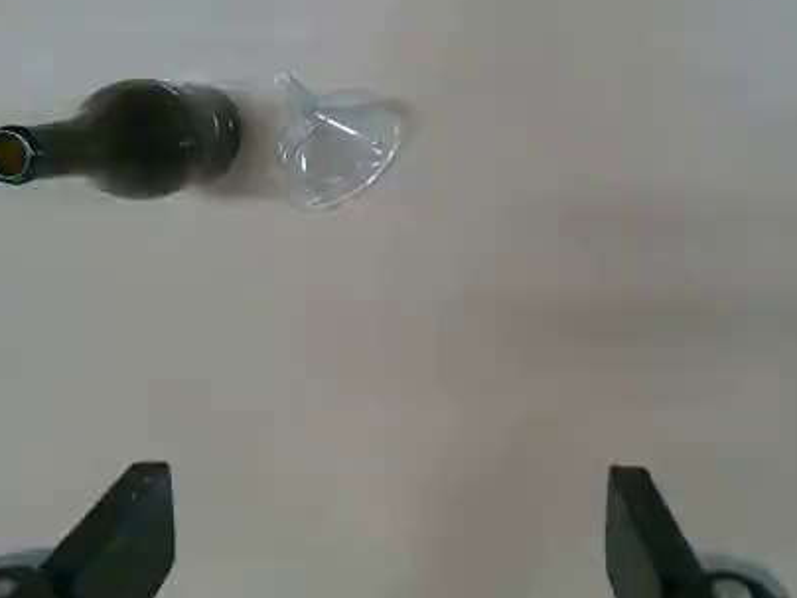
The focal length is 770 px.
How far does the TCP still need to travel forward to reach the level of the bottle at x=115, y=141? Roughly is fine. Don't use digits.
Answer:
thirty-two centimetres
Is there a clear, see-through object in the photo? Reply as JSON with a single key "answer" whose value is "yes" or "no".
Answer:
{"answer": "yes"}
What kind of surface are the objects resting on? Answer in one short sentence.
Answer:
They are on a plain, pale beige-grey surface.
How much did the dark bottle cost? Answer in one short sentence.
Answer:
The photo can't show how much the bottle cost.
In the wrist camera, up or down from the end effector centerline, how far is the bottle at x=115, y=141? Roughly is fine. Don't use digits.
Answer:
seven centimetres up
